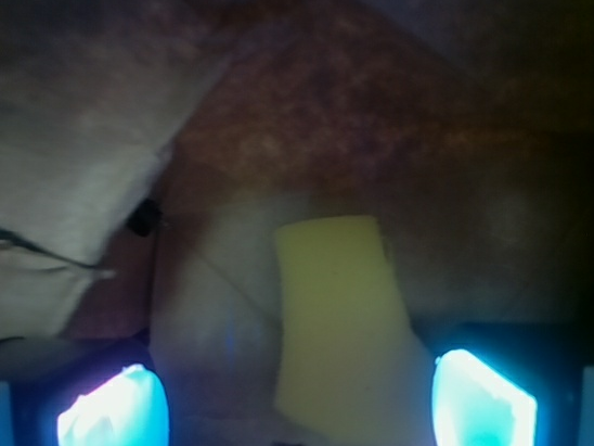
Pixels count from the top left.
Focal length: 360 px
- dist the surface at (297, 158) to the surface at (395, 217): 1.2 inches.
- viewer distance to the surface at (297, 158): 3.8 inches.
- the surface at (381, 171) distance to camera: 3.9 inches.
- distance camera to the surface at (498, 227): 3.6 inches.
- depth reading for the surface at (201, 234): 4.1 inches.
